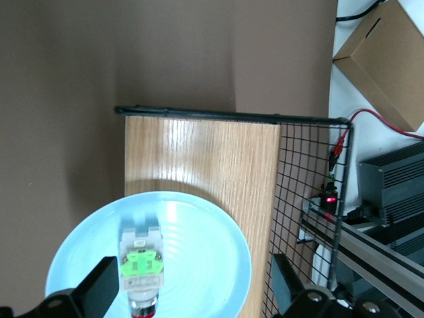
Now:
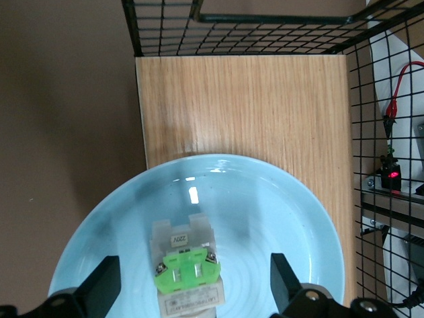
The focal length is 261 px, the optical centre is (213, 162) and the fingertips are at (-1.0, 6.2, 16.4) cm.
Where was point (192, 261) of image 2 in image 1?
[145, 258]
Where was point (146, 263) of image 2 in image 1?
[115, 255]
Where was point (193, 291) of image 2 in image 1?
[143, 277]
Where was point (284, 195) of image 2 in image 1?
[217, 221]
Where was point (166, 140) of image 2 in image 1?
[140, 174]
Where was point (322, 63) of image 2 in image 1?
[261, 130]
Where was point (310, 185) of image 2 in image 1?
[240, 214]
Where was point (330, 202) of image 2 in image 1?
[254, 226]
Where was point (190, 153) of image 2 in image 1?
[156, 184]
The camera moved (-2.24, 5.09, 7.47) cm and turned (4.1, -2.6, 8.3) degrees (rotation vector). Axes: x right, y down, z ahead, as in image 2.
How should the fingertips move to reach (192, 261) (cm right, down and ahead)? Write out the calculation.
Same point in image 1: (145, 258)
Lens distortion: small
With the camera's turn undone = (145, 258) rotated by (-4.1, 2.6, -8.3) degrees = (172, 287)
Parallax in y = 287 - 261 = 26 px
Pixels from centre = 287 - 162 = 125 px
Depth = (focal length · move down - pixels from centre · move ahead) / parallax = (261 · 5.09 - 125 · 7.47) / 26 = (1328.49 - 933.75) / 26 = 394.74 / 26 = 15.2 cm
Right of the camera = (x - centre x) · depth / focal length = (192 - 213) · 15.2 / 261 = -1.2 cm
Down from the camera = (y - centre y) · depth / focal length = (261 - 162) · 15.2 / 261 = 5.8 cm
From the fingertips = (right, down, depth) - fingertips = (-1.2, 5.8, 15.2) - (-1.0, 6.2, 16.4) = (-0.2, -0.4, -1.2) cm
Between the fingers? yes
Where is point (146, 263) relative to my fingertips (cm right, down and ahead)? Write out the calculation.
Same point in image 1: (115, 255)
Lens distortion: small
With the camera's turn undone = (115, 255) rotated by (-4.1, 2.6, -8.3) degrees = (141, 288)
Parallax in y = 288 - 263 = 25 px
Pixels from centre = 288 - 162 = 126 px
Depth = (focal length · move down - pixels from centre · move ahead) / parallax = (261 · 5.09 - 126 · 7.47) / 25 = (1328.49 - 941.22) / 25 = 387.27 / 25 = 15.5 cm
Right of the camera = (x - centre x) · depth / focal length = (146 - 213) · 15.5 / 261 = -4.0 cm
Down from the camera = (y - centre y) · depth / focal length = (263 - 162) · 15.5 / 261 = 6.0 cm
From the fingertips = (right, down, depth) - fingertips = (-4.0, 6.0, 15.5) - (-1.0, 6.2, 16.4) = (-3.0, -0.2, -0.9) cm
Between the fingers? maybe
